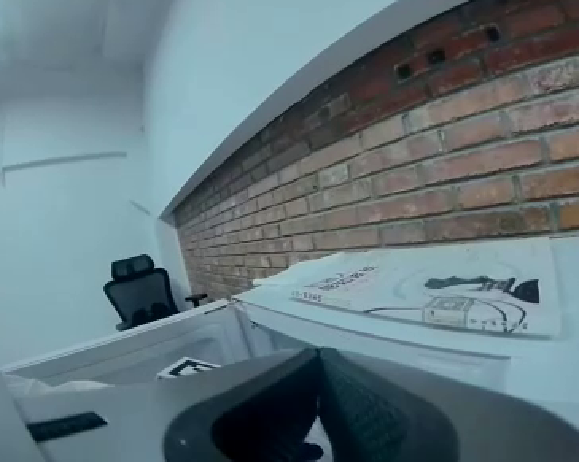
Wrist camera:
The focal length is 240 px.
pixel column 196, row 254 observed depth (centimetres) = 191.7
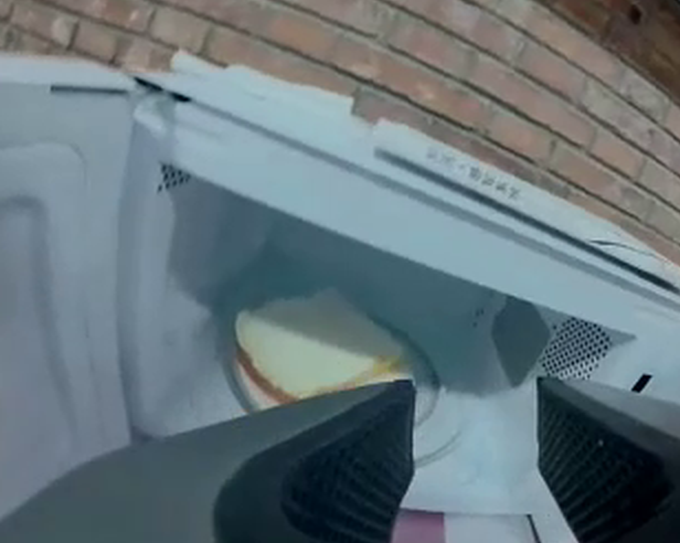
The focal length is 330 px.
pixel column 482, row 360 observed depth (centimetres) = 35.1
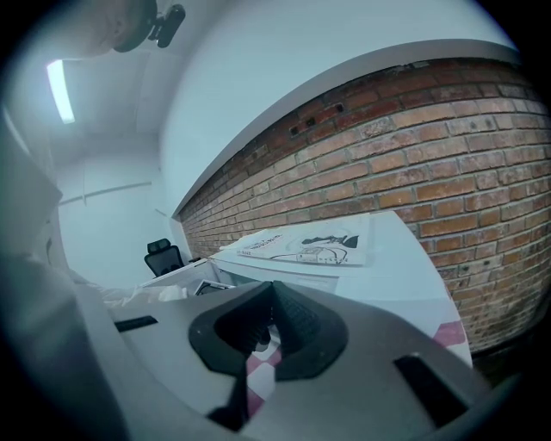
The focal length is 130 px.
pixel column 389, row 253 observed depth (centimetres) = 11.7
